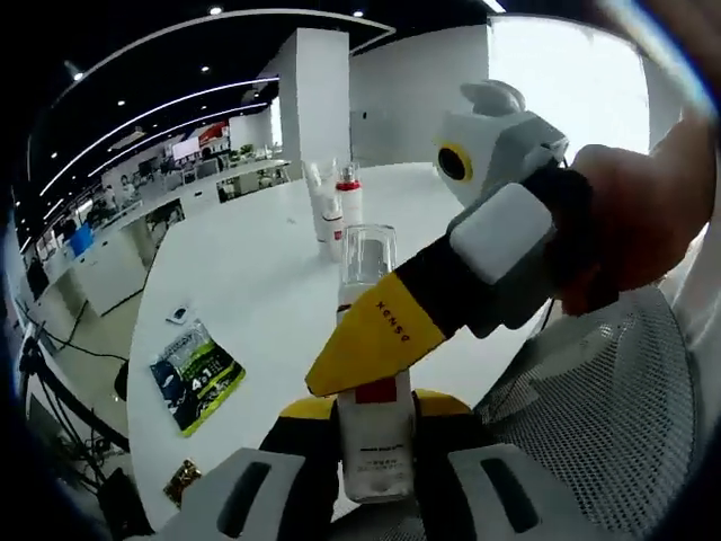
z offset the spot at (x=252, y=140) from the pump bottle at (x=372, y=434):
169.6 inches
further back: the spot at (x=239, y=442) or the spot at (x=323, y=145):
the spot at (x=323, y=145)
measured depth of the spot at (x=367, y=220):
22.4 inches
